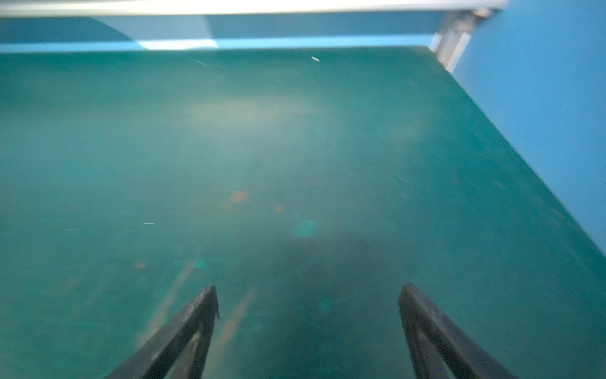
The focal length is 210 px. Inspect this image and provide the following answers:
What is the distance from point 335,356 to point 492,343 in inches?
3.96

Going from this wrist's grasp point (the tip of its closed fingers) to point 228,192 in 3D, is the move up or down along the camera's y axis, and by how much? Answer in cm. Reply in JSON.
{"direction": "up", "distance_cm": 3.3}

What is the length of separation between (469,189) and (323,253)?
154 millimetres

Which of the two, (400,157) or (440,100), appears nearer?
(400,157)

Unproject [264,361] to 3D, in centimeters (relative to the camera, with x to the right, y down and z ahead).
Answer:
(-2.5, 10.8, 13.0)

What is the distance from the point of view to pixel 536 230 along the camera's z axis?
181mm

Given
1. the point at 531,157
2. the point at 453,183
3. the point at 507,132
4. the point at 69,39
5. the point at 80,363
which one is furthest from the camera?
the point at 69,39

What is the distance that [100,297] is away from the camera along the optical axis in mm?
149

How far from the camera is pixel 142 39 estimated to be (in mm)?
360

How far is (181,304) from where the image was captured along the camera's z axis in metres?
0.147

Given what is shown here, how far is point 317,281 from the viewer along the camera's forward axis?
15.6 centimetres

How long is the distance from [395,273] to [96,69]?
0.480m

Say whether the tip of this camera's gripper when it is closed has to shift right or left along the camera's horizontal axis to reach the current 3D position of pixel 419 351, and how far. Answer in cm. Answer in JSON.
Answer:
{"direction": "right", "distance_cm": 4.0}

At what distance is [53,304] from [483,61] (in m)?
0.511

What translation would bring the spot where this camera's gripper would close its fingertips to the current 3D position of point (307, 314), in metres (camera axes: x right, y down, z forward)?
(0.003, 0.039, 0.050)

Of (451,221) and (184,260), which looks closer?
(184,260)

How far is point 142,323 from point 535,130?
0.399 metres

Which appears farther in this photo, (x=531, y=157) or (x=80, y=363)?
(x=531, y=157)

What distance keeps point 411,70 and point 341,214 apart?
10.66 inches

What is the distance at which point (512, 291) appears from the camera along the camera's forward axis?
15.3 cm

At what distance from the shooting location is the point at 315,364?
5.08 inches

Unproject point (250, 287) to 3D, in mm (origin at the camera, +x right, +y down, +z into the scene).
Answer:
(-39, 78, 153)

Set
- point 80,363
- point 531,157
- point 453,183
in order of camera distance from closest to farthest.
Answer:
point 80,363, point 453,183, point 531,157

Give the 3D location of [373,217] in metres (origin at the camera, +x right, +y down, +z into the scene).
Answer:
(0.060, 0.037, 0.186)

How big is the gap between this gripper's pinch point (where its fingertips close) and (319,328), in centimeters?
6.5

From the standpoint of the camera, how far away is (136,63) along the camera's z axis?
0.341m

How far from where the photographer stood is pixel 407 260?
0.543ft
